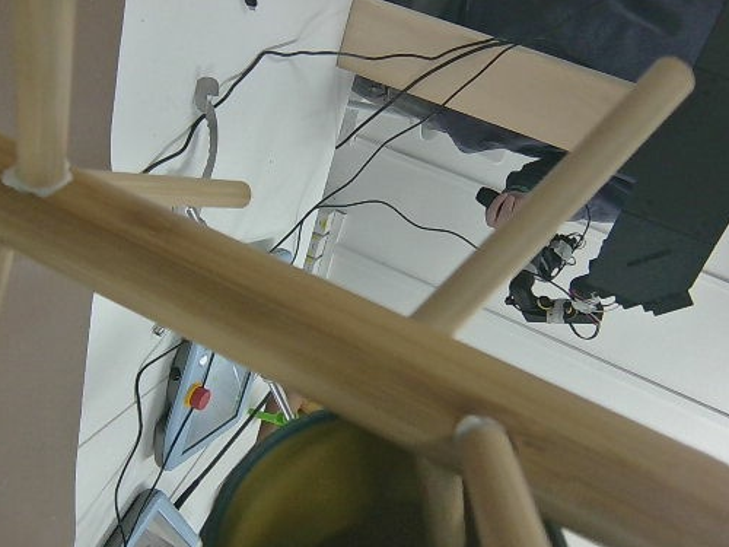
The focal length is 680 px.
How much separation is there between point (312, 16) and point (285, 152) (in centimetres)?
17.7

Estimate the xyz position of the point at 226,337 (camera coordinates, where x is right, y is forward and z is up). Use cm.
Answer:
(-2.8, 13.5, -1.3)

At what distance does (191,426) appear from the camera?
2.984ft

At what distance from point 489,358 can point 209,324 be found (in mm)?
56

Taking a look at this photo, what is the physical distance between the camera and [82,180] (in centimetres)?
15.1

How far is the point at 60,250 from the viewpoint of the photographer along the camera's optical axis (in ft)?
0.472

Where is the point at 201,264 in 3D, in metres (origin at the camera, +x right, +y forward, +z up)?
(-0.033, 0.137, 0.002)

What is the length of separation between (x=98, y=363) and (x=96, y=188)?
57.5 cm

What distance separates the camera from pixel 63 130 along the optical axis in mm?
135

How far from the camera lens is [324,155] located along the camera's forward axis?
3.505 ft

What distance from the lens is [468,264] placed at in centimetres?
14.4

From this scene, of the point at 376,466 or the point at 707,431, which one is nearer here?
the point at 376,466

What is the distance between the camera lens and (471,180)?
2.341 m

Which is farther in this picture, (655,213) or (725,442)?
(725,442)

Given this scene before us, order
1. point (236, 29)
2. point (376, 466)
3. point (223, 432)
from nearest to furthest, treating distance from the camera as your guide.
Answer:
1. point (376, 466)
2. point (236, 29)
3. point (223, 432)

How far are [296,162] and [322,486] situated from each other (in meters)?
0.829

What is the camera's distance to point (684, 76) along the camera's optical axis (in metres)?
0.148

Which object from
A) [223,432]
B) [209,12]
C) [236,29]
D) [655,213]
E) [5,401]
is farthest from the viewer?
[223,432]

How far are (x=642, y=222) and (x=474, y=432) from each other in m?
0.843

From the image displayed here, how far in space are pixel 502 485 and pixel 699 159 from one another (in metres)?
0.843

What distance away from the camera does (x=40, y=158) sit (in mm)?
137

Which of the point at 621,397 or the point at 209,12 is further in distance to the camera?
the point at 621,397

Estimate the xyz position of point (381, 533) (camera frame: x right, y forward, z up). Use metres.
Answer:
(0.004, 0.173, -0.066)
